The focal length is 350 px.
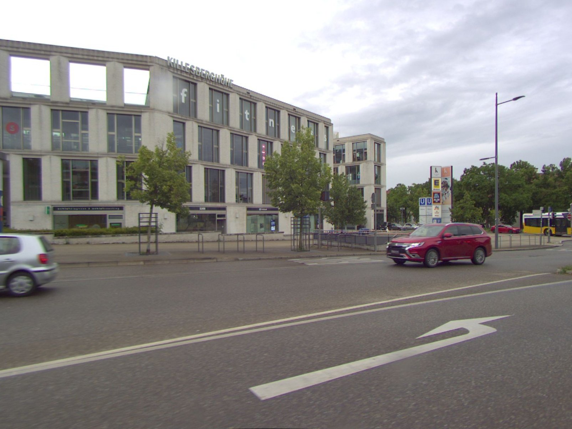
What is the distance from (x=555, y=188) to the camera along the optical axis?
68.7 meters

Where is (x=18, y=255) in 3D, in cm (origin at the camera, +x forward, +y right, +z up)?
(756, -594, -87)

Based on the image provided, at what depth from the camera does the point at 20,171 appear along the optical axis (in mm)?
27537

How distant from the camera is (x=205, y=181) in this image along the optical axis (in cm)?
3577

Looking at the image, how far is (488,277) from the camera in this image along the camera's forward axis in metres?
9.87

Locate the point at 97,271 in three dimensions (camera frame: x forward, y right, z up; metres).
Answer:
(11.54, -6.35, -1.83)

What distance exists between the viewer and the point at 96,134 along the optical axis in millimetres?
29160

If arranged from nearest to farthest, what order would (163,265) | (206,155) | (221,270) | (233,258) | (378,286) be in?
(378,286) < (221,270) < (163,265) < (233,258) < (206,155)

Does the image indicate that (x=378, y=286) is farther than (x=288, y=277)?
No

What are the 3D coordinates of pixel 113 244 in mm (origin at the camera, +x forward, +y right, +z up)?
(18890, -9472, -1586)

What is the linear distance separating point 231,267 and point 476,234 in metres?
10.0

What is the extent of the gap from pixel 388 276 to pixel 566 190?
300 ft

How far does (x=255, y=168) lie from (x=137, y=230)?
803 inches

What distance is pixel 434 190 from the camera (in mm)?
53505

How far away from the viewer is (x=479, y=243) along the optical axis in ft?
48.4

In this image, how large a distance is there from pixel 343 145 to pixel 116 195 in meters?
44.8

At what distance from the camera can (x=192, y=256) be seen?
48.5 feet

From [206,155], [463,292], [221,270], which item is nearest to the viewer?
[463,292]

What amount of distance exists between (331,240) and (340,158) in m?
44.5

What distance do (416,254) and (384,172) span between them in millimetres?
56199

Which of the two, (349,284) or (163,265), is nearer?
(349,284)

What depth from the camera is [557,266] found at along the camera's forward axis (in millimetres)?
11755

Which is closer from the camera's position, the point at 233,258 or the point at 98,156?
the point at 233,258
